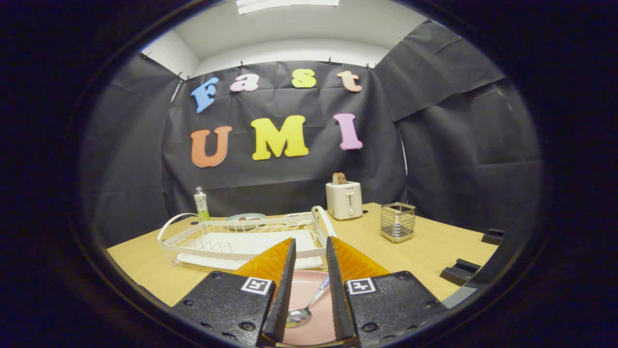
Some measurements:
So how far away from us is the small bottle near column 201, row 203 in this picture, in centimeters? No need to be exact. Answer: 55cm
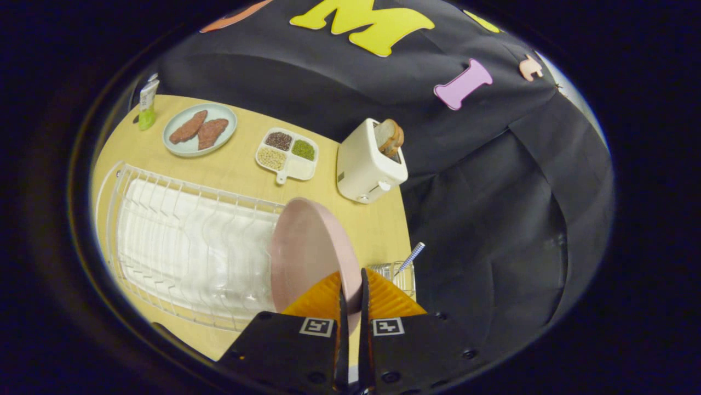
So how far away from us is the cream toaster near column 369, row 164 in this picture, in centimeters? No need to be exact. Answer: 38cm
